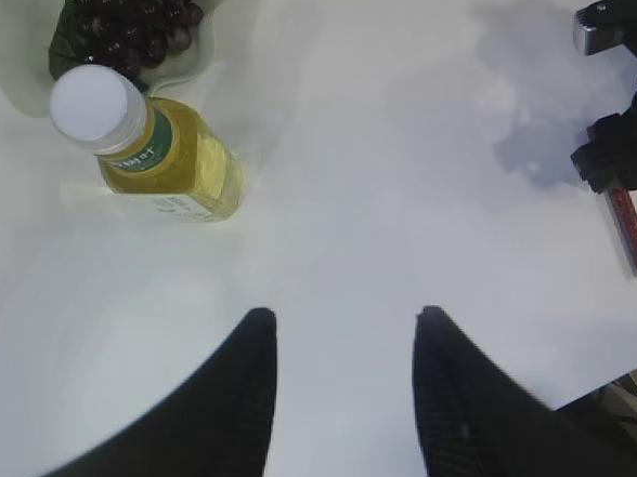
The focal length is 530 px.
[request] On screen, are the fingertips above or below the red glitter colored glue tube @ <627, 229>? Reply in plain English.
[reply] In the photo, the fingertips are below the red glitter colored glue tube @ <627, 229>.
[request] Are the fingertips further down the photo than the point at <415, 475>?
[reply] No.
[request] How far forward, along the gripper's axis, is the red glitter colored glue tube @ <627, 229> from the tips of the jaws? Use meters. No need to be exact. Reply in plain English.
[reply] Around 0.30 metres forward.
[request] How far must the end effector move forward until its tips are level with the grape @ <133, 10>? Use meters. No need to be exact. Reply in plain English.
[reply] 0.33 metres from the fingertips.
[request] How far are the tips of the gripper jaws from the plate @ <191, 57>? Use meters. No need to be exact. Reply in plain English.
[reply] That's about 0.38 metres.
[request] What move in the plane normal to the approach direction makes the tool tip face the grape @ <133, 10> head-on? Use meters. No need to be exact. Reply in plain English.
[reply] It needs 0.16 metres to the left and 0.06 metres up.
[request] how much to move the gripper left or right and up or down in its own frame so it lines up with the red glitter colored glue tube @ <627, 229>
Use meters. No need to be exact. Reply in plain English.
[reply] The in-plane displacement from the gripper axis to the red glitter colored glue tube @ <627, 229> amounts to 0.23 metres to the right and 0.10 metres down.
